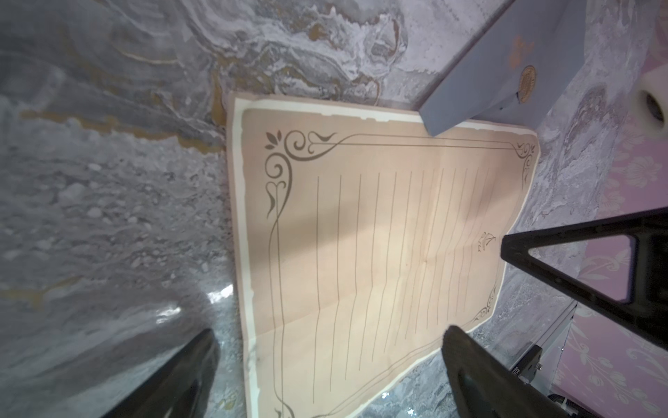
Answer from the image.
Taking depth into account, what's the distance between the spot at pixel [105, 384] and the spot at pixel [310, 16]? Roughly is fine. 15 cm
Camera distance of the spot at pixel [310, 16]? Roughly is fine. 9 cm
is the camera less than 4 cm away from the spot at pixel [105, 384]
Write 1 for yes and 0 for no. 0
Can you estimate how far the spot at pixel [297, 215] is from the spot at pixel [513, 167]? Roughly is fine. 20 cm
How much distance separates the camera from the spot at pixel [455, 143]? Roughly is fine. 16 cm
